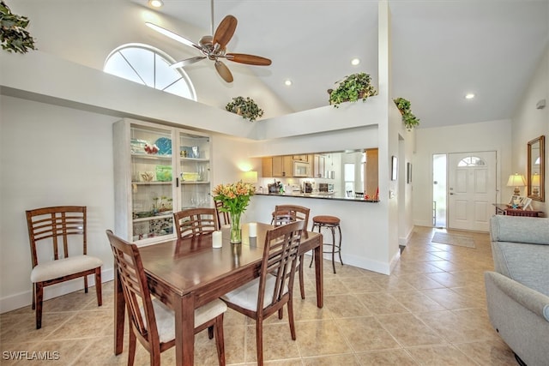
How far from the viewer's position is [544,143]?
11.6 feet

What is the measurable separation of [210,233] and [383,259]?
2.45 meters

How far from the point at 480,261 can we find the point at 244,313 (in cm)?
402

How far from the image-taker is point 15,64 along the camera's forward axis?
2033 millimetres

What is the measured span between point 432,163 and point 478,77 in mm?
2343

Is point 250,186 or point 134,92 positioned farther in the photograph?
point 134,92

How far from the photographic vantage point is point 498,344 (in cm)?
182

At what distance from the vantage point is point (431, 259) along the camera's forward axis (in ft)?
12.2

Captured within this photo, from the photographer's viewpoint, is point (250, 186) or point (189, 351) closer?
point (189, 351)

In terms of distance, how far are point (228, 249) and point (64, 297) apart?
2281 millimetres

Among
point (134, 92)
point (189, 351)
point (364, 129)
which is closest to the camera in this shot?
point (189, 351)

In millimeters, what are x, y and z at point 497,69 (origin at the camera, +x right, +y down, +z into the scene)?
(3920, -1986, 3922)

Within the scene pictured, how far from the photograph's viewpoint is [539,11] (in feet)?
9.75

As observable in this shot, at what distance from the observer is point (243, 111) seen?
4414 millimetres

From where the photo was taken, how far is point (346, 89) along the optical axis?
3.28 meters

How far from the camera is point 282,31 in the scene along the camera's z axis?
12.7 feet

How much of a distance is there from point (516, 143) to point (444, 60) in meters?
2.70

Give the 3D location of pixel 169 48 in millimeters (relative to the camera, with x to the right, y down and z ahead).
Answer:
(-1742, -2233, 3707)

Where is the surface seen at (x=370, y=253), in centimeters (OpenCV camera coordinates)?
(143, 105, 335)

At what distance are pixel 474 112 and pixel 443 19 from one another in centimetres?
288

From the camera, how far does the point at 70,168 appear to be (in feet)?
8.96

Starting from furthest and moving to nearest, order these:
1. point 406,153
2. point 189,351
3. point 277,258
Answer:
1. point 406,153
2. point 277,258
3. point 189,351

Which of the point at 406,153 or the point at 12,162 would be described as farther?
the point at 406,153
